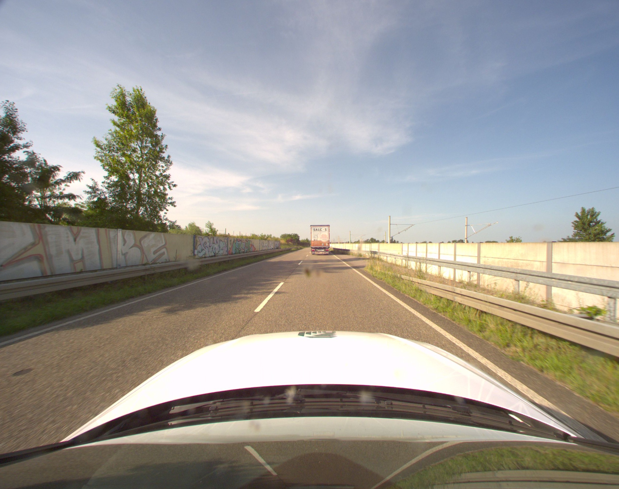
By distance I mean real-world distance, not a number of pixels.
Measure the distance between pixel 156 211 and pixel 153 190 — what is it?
6.10ft

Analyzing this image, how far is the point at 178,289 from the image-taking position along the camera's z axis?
8010mm

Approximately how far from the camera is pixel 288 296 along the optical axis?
6681 millimetres

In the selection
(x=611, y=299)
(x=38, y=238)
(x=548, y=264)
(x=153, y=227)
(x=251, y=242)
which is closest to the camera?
(x=611, y=299)

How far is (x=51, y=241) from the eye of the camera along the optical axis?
24.3 ft

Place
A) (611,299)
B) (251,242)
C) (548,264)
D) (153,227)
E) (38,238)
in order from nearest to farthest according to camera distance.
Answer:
(611,299), (38,238), (548,264), (153,227), (251,242)

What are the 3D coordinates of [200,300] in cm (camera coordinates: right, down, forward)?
(-315, 156, 641)

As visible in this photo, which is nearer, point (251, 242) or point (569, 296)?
point (569, 296)

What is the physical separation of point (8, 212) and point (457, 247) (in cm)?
2683

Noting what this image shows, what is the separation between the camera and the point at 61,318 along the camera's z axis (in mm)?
4789

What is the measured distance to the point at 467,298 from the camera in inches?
182

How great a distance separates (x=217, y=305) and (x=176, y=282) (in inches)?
164

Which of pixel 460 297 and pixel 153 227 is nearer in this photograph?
pixel 460 297

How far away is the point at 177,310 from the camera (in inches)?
211

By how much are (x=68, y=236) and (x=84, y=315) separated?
4.68 metres

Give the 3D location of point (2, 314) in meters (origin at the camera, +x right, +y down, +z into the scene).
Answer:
(-6.00, 1.35, 4.46)

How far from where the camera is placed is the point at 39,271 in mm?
7085

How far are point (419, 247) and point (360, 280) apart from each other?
19.6m

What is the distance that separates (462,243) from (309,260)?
12.5m

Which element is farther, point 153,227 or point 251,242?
point 251,242

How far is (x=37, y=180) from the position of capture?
11747 millimetres

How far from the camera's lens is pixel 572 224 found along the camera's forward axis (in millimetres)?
48541

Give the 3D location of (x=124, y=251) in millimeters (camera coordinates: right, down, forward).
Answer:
(-8288, 360, 10135)
